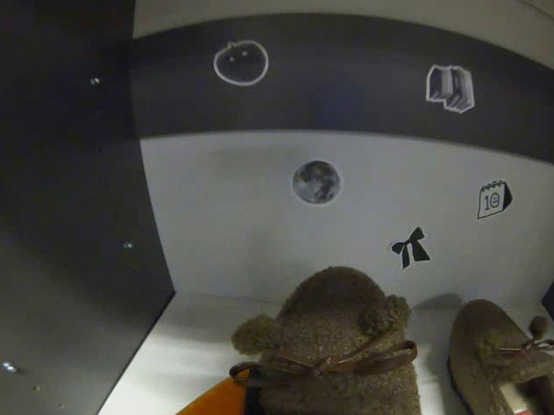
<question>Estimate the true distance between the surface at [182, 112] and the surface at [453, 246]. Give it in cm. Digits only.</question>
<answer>27.8</answer>
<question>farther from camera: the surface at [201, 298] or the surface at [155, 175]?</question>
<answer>surface at [201, 298]</answer>
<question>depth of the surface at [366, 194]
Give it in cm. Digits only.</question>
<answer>22.3</answer>
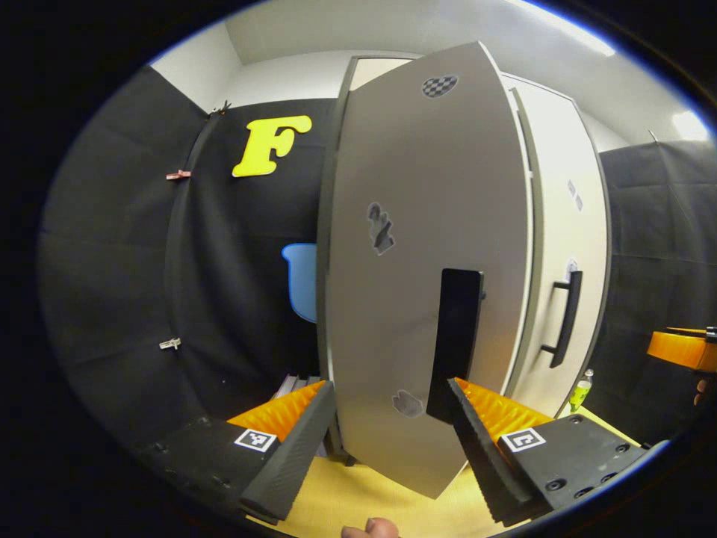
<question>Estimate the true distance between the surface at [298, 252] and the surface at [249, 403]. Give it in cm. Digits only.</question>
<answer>80.5</answer>
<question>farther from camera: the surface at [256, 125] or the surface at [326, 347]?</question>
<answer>surface at [256, 125]</answer>
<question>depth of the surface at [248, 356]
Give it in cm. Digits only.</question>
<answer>85.2</answer>
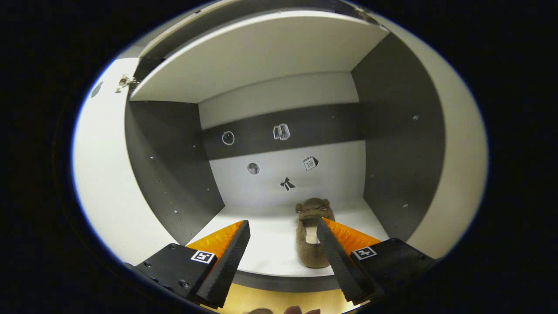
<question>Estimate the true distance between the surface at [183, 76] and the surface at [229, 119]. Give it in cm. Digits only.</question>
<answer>22.5</answer>
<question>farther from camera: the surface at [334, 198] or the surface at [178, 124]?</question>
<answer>surface at [334, 198]</answer>
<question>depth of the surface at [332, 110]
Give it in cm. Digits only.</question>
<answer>34.1</answer>
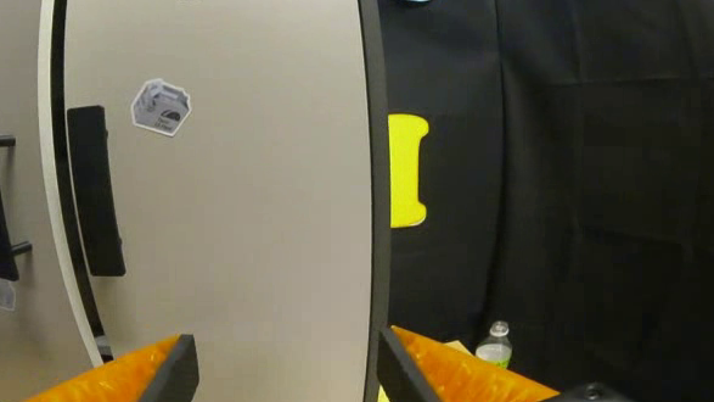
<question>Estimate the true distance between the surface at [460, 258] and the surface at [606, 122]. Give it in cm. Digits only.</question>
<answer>59.4</answer>
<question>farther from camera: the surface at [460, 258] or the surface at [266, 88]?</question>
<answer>surface at [460, 258]</answer>
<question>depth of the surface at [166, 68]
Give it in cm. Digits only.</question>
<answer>26.0</answer>
